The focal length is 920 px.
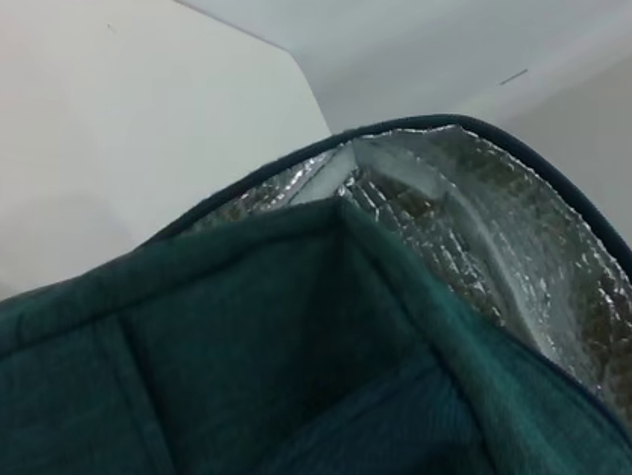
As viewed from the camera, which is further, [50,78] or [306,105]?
[306,105]

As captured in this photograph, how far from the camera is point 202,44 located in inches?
25.86

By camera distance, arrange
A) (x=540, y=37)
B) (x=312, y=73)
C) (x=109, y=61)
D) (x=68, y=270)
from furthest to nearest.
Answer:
(x=540, y=37), (x=312, y=73), (x=109, y=61), (x=68, y=270)

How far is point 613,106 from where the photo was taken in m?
1.422

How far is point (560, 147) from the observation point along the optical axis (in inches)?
57.54

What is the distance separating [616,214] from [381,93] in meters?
0.608

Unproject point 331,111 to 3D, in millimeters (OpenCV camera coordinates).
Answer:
(17, -141, 1037)

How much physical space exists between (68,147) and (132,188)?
45mm

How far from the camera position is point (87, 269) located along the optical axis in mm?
405

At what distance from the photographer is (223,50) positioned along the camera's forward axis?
2.265ft

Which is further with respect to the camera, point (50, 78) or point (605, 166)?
point (605, 166)

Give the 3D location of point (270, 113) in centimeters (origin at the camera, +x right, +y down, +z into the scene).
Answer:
(-3.5, -9.6, 71.8)

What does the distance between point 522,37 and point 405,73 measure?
0.512ft

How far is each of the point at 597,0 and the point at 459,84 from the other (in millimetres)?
186

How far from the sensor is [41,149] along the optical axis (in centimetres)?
41.6

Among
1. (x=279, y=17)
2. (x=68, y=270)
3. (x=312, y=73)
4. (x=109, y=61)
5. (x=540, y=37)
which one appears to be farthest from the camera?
(x=540, y=37)

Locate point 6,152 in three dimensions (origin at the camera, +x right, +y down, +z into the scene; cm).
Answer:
(-12.9, -3.5, 39.3)

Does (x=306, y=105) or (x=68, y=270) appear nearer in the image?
(x=68, y=270)

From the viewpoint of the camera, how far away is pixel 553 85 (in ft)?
4.508

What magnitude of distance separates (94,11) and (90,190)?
0.142 meters

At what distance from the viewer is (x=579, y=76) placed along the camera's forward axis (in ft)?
4.521

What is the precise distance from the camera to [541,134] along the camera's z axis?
57.52 inches

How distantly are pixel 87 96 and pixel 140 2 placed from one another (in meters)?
0.139
